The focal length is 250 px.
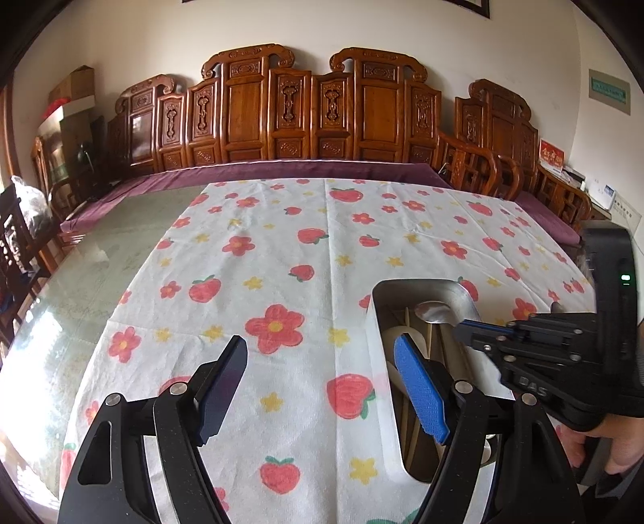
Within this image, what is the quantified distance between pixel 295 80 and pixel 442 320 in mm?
1286

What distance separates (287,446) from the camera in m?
0.181

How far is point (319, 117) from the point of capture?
42.20 inches

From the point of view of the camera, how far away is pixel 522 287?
337 mm

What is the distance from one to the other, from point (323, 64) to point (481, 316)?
4.421 feet

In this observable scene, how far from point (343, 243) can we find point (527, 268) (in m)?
0.387

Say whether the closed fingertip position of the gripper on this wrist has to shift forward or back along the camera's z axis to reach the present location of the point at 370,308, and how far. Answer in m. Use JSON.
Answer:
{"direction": "forward", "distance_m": 0.110}

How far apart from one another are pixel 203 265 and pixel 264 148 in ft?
3.334

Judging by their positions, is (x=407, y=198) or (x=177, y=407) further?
(x=407, y=198)

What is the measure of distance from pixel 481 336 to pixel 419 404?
0.111 metres

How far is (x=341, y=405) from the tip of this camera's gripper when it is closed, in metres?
0.125

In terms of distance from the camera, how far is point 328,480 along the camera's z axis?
157mm

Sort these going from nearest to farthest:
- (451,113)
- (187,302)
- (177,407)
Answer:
(177,407) < (187,302) < (451,113)

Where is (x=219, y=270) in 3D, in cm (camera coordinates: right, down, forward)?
(-15.4, -0.6, 35.2)

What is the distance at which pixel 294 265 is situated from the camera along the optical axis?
1.200ft

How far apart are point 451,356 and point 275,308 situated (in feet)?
0.731

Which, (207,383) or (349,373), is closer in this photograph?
(207,383)

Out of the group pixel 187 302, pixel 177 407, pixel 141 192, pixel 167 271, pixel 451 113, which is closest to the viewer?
pixel 177 407

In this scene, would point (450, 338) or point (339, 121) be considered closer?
point (450, 338)

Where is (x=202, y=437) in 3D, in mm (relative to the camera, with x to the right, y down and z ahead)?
(-40, 54, 62)

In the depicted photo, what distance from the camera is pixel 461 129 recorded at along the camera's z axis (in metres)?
1.057

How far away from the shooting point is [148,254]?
1.258 ft

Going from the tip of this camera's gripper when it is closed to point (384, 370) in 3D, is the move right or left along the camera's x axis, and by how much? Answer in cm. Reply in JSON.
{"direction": "right", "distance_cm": 5.2}

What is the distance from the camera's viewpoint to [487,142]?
3.491 feet

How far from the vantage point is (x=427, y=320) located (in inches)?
10.97

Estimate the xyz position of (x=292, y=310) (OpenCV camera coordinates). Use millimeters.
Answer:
(-37, 44, 302)

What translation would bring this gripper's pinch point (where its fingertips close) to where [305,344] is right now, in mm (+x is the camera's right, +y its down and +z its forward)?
(-17, 43, 135)
